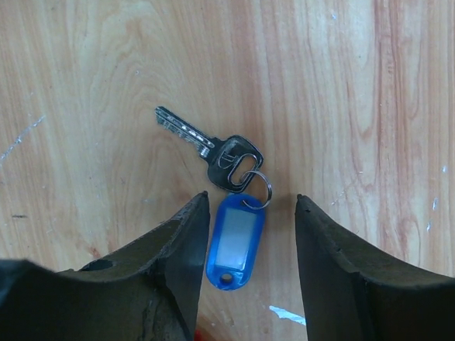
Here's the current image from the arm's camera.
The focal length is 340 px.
Question: Going sideways, which direction moves the gripper away from the small key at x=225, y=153: right or left?
Answer: right

Question: For moving the small key to the blue plastic tag, state the direction in the image: up or down.
Answer: down

